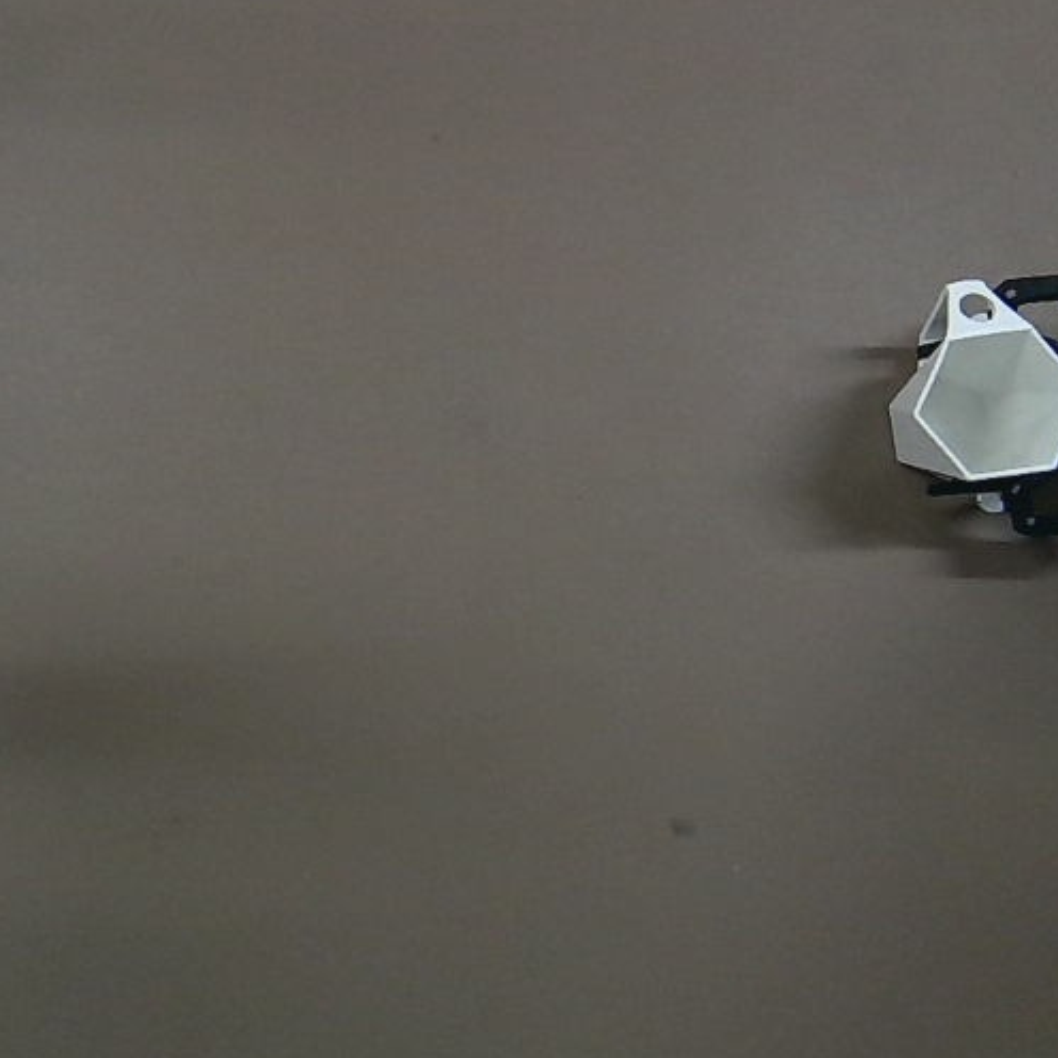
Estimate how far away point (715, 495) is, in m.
0.851
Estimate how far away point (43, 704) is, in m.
0.843
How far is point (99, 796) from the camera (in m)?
0.840
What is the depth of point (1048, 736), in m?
0.841
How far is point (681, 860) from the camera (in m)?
0.836
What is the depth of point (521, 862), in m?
0.837
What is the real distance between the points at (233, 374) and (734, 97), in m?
0.345
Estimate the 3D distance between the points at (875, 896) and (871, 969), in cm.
4.1
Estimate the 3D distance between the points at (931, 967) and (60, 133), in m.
0.709
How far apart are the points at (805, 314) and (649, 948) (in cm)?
38.0
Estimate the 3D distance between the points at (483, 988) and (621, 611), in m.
0.230
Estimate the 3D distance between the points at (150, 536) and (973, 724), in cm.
49.0
